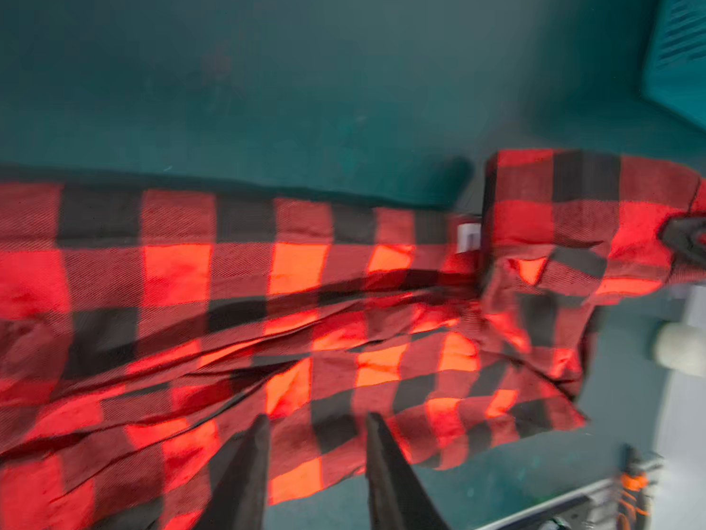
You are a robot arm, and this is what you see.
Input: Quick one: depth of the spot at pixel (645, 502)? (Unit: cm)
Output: 56.9
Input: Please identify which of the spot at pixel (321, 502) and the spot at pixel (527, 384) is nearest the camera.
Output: spot at pixel (321, 502)
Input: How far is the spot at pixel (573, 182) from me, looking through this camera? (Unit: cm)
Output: 22.5
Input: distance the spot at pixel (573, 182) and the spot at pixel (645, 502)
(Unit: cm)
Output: 61.4
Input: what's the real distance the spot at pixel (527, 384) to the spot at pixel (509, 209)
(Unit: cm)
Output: 20.1
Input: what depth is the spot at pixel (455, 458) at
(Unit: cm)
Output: 31.6
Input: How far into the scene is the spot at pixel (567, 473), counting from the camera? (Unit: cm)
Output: 49.5
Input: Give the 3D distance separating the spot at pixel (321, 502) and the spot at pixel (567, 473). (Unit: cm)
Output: 39.1
